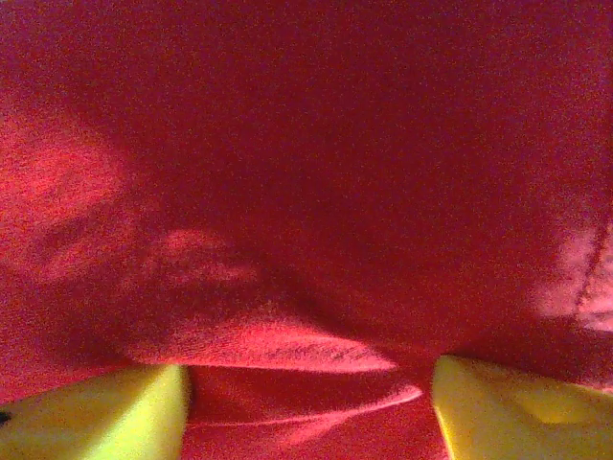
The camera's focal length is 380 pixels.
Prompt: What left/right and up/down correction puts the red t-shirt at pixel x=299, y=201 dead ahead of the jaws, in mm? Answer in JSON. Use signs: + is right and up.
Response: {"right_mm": -3, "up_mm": 47}

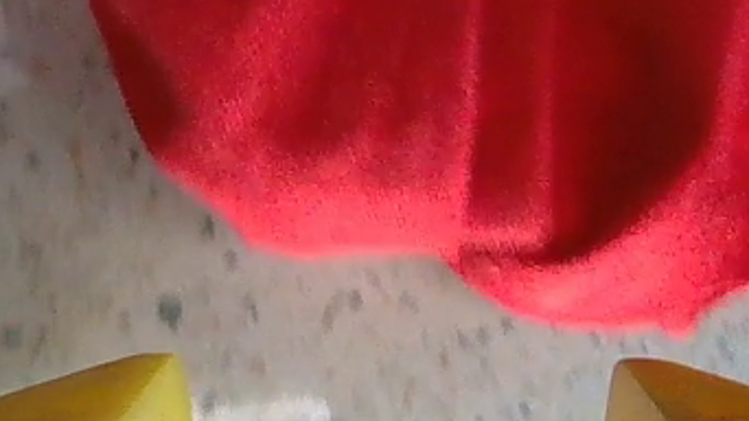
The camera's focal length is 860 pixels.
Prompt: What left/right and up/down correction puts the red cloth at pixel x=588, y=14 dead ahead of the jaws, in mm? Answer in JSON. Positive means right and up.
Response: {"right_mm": 26, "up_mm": 29}

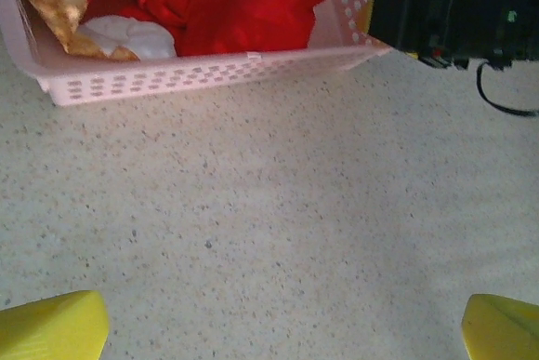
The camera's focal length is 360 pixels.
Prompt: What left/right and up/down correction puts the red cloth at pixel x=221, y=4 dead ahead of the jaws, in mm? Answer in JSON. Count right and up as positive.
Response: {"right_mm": -54, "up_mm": 66}

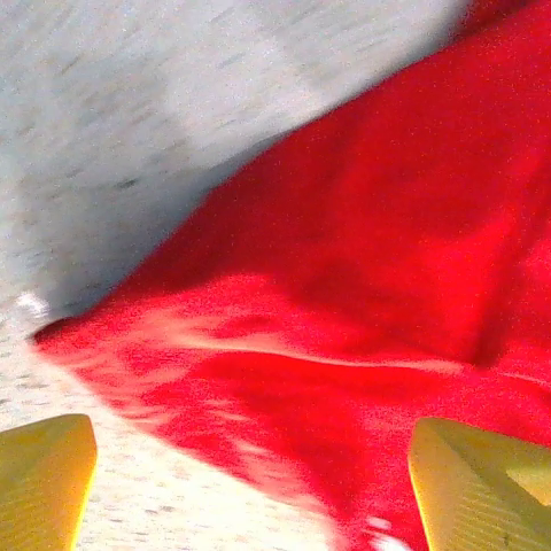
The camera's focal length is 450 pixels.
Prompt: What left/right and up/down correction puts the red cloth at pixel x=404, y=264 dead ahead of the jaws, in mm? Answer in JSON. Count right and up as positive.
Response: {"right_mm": 54, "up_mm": 3}

